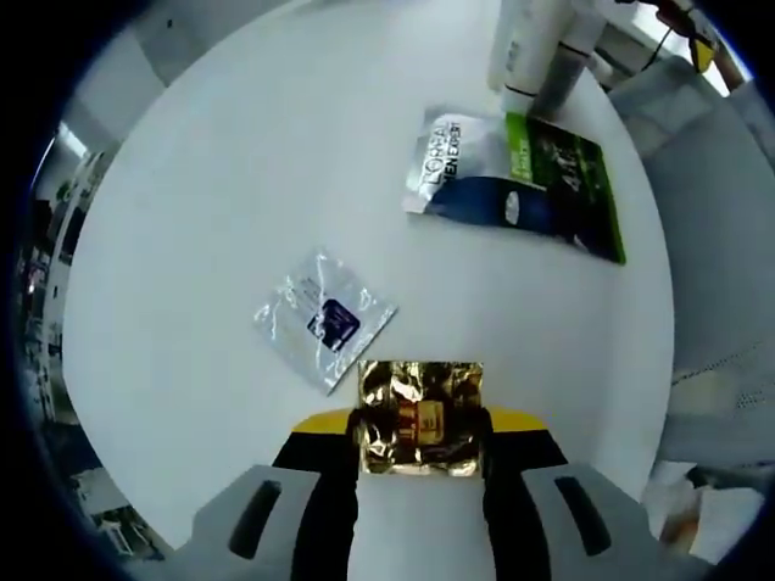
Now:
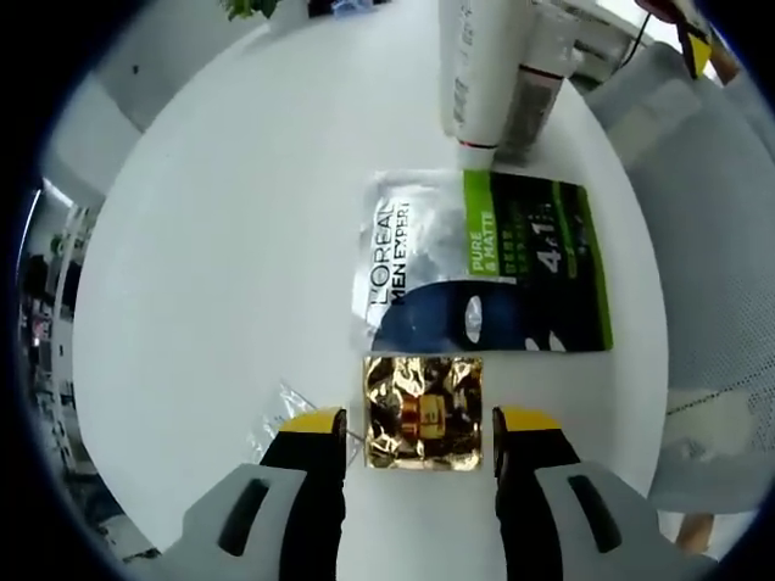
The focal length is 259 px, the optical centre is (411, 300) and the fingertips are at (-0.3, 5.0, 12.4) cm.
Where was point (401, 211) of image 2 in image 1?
[454, 127]
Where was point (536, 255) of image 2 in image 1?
[562, 177]
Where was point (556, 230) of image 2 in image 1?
[577, 166]
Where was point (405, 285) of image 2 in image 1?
[456, 173]
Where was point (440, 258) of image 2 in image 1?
[486, 161]
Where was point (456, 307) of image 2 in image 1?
[498, 195]
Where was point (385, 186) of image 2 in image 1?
[442, 111]
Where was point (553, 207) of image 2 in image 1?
[575, 152]
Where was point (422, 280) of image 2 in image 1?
[470, 173]
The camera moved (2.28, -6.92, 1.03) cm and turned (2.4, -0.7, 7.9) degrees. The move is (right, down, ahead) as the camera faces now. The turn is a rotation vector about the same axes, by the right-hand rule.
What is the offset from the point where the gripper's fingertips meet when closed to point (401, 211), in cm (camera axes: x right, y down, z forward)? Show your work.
In image 1: (454, 127)
Lens distortion: too large to triangulate
Depth by eye ~ 15.2 cm
Right of the camera ~ -0.6 cm
Down from the camera ~ -5.5 cm
Offset = (right, down, depth) - fingertips = (-0.6, -5.5, 15.2) - (-0.3, 5.0, 12.4) = (-0.3, -10.5, 2.8) cm
Between the fingers? no
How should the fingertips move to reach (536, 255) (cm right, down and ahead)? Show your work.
In image 1: (562, 177)
Lens distortion: too large to triangulate
Depth by eye ~ 13.9 cm
Right of the camera ~ 7.4 cm
Down from the camera ~ -2.7 cm
Offset = (right, down, depth) - fingertips = (7.4, -2.7, 13.9) - (-0.3, 5.0, 12.4) = (7.7, -7.7, 1.5) cm
Between the fingers? no
